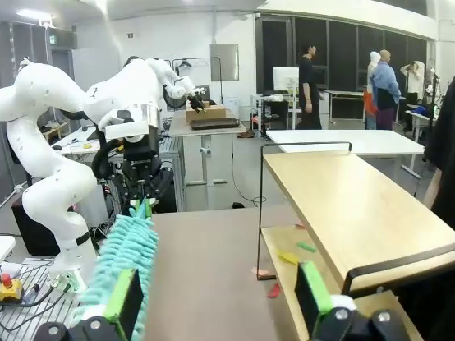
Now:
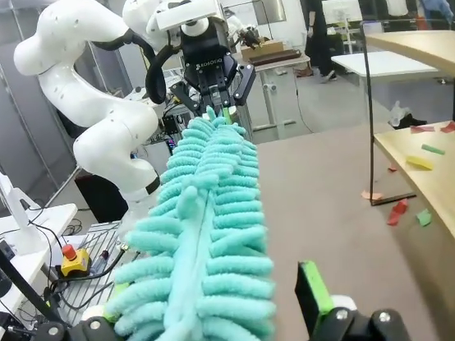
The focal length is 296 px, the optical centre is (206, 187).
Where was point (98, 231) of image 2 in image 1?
[31, 265]
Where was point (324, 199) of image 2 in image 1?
[220, 270]
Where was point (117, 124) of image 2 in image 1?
[61, 185]
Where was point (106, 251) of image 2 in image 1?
[37, 285]
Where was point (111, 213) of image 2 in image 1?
[41, 244]
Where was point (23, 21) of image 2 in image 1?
out of view
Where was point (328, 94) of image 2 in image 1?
hidden
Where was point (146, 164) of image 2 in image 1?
[79, 218]
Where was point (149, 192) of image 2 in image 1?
[78, 244]
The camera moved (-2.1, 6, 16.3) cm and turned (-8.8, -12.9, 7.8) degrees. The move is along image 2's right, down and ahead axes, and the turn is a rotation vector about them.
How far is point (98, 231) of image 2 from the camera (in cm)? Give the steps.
Same point in image 1: (31, 265)
Lens distortion: too large to triangulate
Depth ≈ 105.3 cm
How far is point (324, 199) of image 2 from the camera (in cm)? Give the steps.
Same point in image 1: (220, 270)
Lens distortion: too large to triangulate
Depth ≈ 61.9 cm
